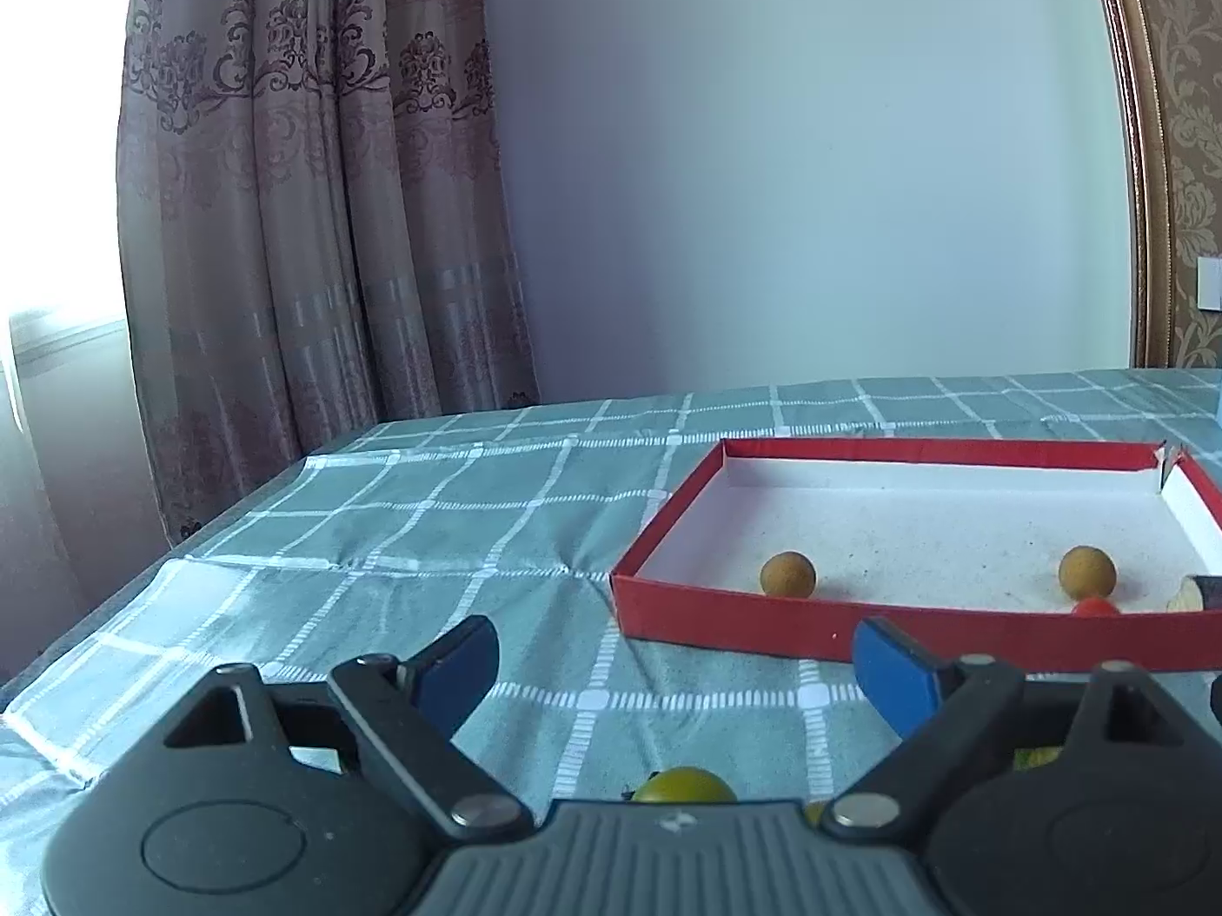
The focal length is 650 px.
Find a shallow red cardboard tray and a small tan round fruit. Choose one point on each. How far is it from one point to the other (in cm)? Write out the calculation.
Shallow red cardboard tray: at (654, 609), depth: about 28.4 cm
Small tan round fruit: at (789, 574), depth: about 29.7 cm
Offset in the image plane: about 6.4 cm
Depth offset = 29.7 - 28.4 = 1.3 cm
Straight-line distance = sqrt(offset in the image plane^2 + depth offset^2) = sqrt(6.4^2 + 1.3^2) = 6.5 cm
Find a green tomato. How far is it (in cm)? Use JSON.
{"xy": [678, 786], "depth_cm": 17.6}
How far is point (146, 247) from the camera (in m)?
0.593
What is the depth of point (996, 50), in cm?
86.8
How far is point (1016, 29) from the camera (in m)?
0.835
